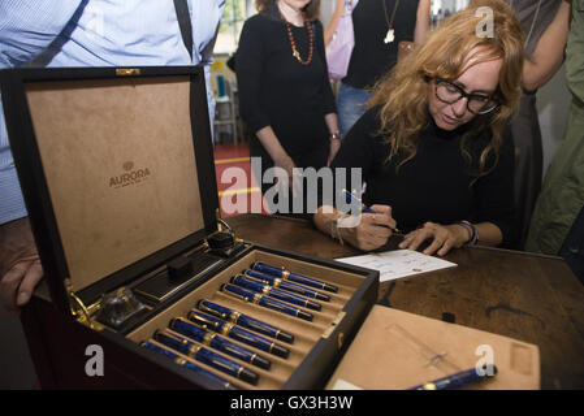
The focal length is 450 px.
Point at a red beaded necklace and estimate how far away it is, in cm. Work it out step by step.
Position in the image: (294, 44)
Edges: (278, 8), (308, 63)
Apparent size = sqrt((308 - 278)^2 + (63 - 8)^2) = 63 px
True size ≈ 18.7 cm
Distance from the camera = focal length * true size / apparent size = 450 * 18.7 / 63 = 133.6 cm
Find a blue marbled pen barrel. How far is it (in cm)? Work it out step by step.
Position in the image: (206, 356)
Edges: (156, 333), (256, 380)
Apparent size = sqrt((256 - 156)^2 + (380 - 333)^2) = 110 px
True size ≈ 13.2 cm
Distance from the camera = focal length * true size / apparent size = 450 * 13.2 / 110 = 54.0 cm
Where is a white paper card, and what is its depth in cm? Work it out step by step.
Position in the image: (398, 263)
Edges: (336, 259), (455, 264)
Apparent size = sqrt((455 - 336)^2 + (264 - 259)^2) = 119 px
True size ≈ 20.8 cm
Distance from the camera = focal length * true size / apparent size = 450 * 20.8 / 119 = 78.7 cm
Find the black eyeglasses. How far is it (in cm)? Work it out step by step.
Position in the image: (458, 94)
Edges: (436, 87), (494, 108)
Apparent size = sqrt((494 - 436)^2 + (108 - 87)^2) = 62 px
True size ≈ 12.5 cm
Distance from the camera = focal length * true size / apparent size = 450 * 12.5 / 62 = 90.7 cm
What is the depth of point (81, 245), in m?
0.549
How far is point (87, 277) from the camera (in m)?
0.561
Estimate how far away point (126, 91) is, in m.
0.581
